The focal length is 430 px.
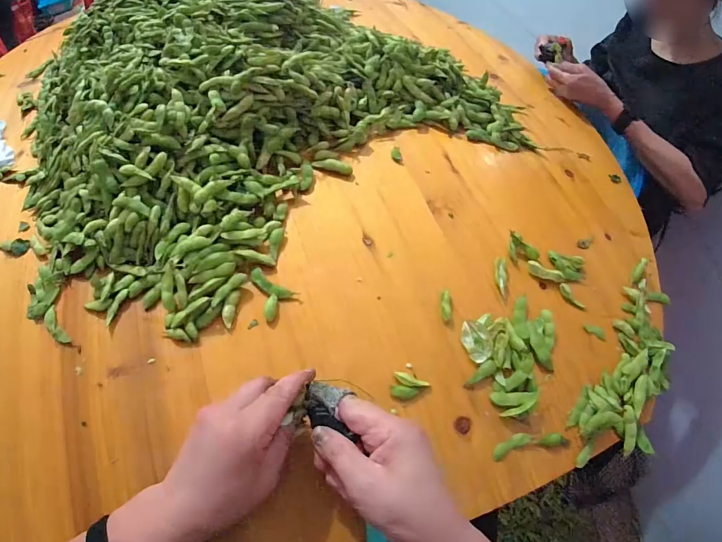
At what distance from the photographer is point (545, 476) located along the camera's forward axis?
1.098 ft

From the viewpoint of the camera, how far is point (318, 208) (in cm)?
45.8

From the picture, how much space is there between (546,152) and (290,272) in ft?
1.45

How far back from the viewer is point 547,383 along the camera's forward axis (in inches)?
14.98

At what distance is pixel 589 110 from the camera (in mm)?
733

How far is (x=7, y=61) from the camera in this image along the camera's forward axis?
24.39 inches

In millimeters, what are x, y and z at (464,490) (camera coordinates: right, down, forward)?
(91, 183, 318)

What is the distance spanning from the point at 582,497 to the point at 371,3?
1.46 metres

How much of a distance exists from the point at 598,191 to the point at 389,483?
1.756ft

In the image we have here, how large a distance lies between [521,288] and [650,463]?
1.21 meters

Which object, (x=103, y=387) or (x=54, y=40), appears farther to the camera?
(x=54, y=40)

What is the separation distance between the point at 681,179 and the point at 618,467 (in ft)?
3.06

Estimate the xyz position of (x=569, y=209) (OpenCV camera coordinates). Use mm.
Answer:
(285, -84, 526)

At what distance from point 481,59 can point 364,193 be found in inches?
18.97

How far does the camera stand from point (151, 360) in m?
0.34

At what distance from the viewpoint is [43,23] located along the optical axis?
2.37 metres

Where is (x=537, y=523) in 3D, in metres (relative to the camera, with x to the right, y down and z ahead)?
(0.522, 0.710, 0.982)

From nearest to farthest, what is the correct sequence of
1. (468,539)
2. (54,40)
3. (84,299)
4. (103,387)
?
(468,539)
(103,387)
(84,299)
(54,40)

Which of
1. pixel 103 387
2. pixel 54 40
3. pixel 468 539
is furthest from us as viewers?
pixel 54 40

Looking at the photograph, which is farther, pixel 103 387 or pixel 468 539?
pixel 103 387

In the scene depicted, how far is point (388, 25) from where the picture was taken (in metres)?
0.76

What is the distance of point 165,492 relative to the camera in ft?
0.77
